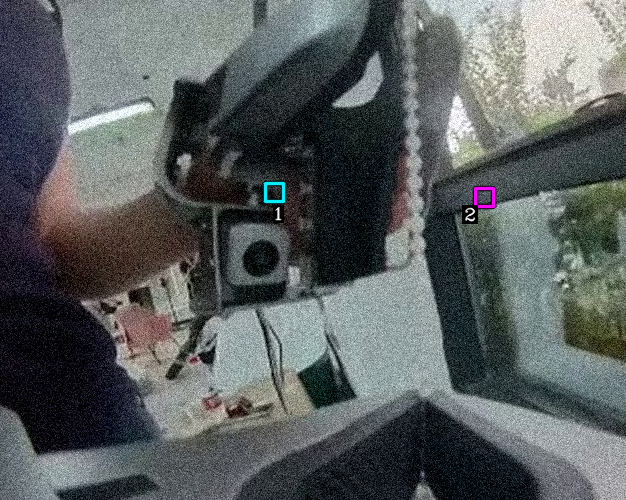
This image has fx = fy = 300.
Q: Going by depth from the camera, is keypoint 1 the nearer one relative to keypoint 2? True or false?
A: True
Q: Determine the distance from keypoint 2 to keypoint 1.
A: 0.520 m
